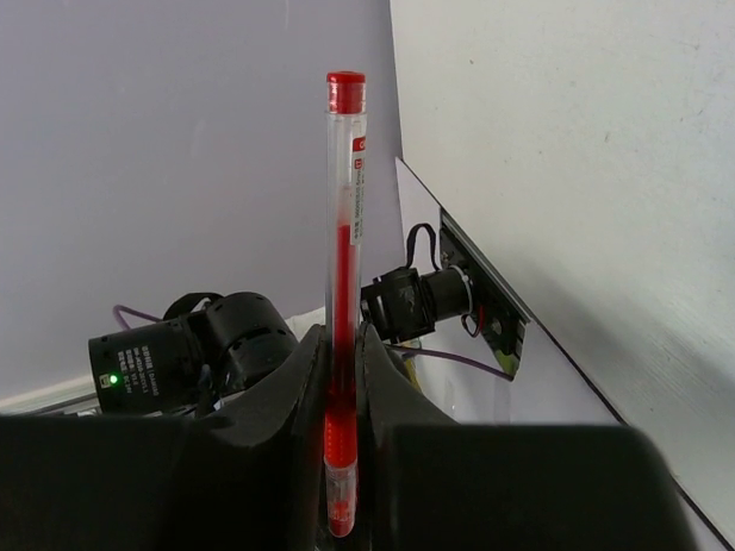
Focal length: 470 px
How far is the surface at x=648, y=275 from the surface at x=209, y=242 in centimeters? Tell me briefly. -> Close to 66.8 cm.
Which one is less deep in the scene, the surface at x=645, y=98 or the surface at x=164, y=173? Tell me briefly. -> The surface at x=645, y=98.
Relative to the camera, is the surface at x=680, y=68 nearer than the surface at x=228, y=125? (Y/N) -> Y
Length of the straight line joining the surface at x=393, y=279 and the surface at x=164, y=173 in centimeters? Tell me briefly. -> They're about 40.7 cm apart.
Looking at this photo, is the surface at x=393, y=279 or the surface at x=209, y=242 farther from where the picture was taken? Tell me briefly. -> The surface at x=209, y=242 lies farther out.
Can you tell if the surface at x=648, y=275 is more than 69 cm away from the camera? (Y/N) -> N
